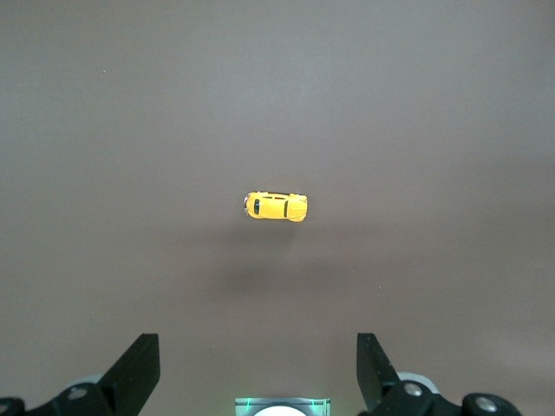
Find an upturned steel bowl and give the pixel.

Upturned steel bowl not visible.

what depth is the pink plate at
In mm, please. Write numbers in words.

No pink plate in view.

Point to a can.

Can't see any can.

